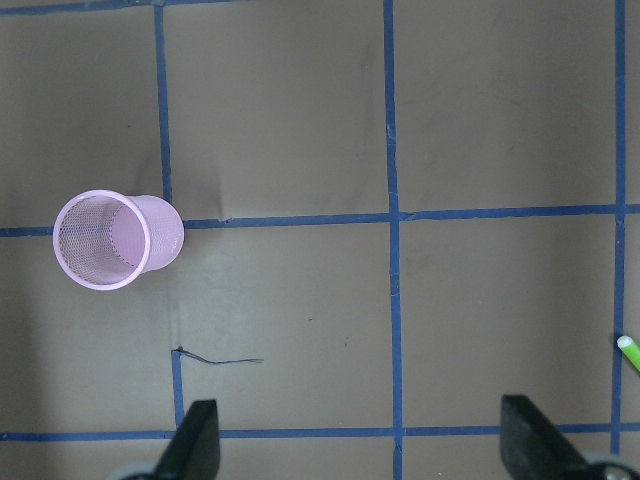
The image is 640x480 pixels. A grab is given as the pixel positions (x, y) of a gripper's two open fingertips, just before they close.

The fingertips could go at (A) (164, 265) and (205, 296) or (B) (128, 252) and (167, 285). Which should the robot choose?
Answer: B

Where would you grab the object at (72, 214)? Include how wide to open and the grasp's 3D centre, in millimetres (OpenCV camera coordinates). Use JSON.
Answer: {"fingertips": [[121, 179], [122, 213]], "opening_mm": 33, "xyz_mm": [-192, -42, 446]}

